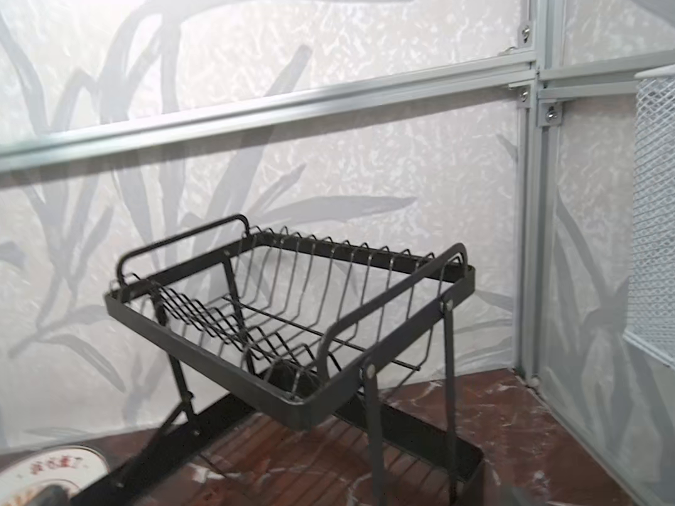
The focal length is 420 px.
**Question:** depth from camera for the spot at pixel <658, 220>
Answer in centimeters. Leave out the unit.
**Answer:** 32.2

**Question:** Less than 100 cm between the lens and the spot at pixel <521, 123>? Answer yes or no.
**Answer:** Yes.

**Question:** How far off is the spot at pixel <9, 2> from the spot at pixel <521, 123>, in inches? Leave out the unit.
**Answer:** 24.8

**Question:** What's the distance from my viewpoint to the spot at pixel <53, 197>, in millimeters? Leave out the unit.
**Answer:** 509

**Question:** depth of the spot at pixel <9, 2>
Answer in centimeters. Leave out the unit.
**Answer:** 44.4

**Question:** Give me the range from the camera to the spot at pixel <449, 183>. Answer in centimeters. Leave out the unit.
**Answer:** 60.1

